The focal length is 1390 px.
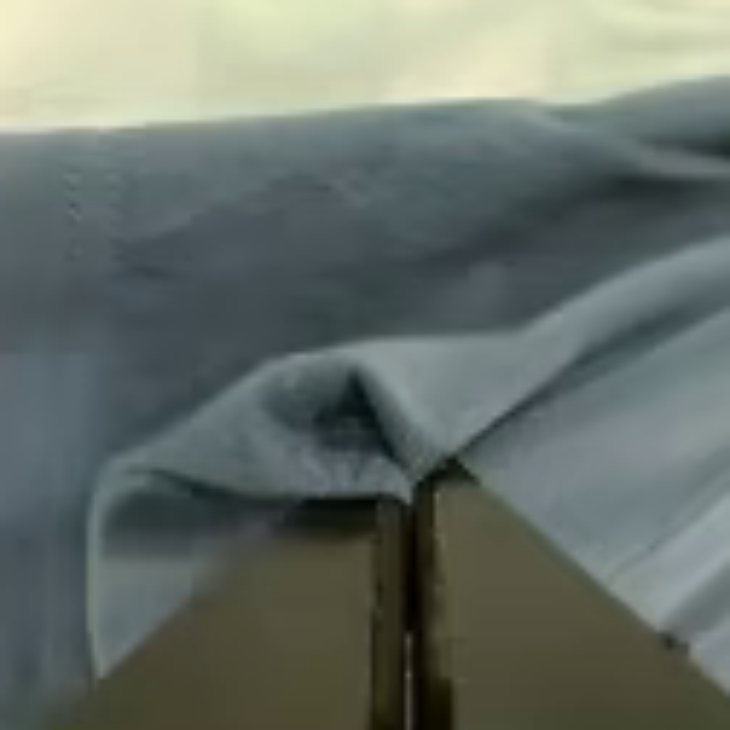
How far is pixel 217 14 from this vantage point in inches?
8.77

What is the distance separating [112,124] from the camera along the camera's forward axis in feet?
0.709

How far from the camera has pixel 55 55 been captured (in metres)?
0.208

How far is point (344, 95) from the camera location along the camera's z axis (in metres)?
0.239

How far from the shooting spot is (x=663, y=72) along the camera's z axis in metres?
0.286

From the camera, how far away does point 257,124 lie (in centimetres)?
22.3

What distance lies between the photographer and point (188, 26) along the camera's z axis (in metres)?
0.220

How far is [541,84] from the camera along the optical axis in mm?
266

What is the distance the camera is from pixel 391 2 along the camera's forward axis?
24.2 centimetres
